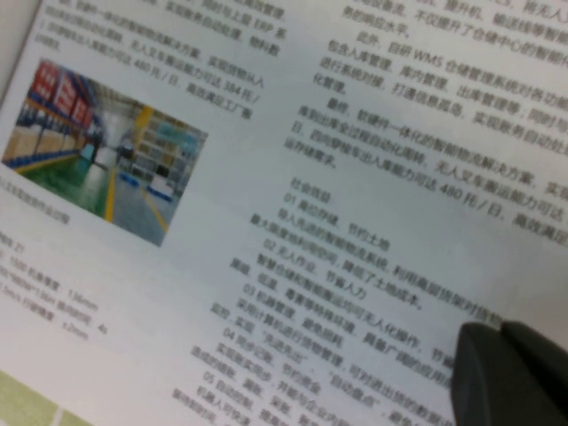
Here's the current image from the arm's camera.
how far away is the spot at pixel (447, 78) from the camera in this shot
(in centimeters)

Depth: 13.5 cm.

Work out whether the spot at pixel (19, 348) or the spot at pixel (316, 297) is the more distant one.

That's the spot at pixel (19, 348).

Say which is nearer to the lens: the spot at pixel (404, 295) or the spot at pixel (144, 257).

Should be the spot at pixel (404, 295).

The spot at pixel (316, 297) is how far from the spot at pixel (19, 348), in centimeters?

Straight line: 10.0 cm.

